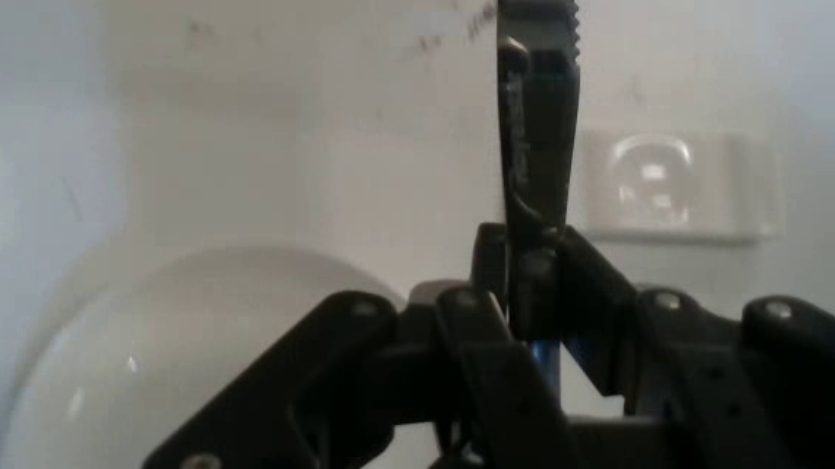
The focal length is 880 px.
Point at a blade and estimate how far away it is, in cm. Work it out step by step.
Location: (536, 10)
Opposite edges: (498, 7), (576, 7)
Apparent size = 576 - 498 = 78 px
Actual size ≈ 1.4 cm
Depth = focal length · actual size / apparent size = 880 · 1.4 / 78 = 15.8 cm
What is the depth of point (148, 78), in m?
0.369
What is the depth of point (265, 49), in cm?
37.3
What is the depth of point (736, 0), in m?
0.384
